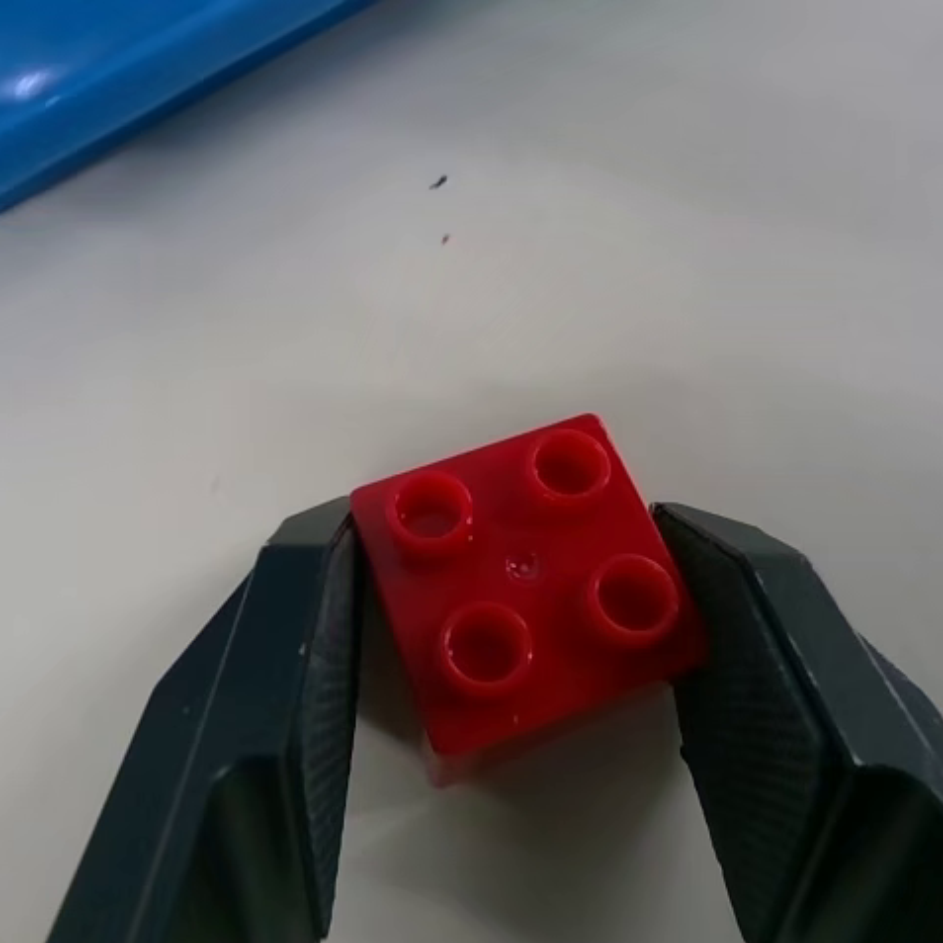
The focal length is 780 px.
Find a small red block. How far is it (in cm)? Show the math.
Position in the image: (524, 588)
Endpoints: (464, 454), (578, 715)
Apparent size = √((578 - 464)² + (715 - 454)²) = 285 px
True size ≈ 3.3 cm
Depth = focal length · true size / apparent size = 780 · 3.3 / 285 = 9.0 cm
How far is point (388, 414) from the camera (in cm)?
10.8
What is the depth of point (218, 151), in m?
0.134
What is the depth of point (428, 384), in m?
0.110
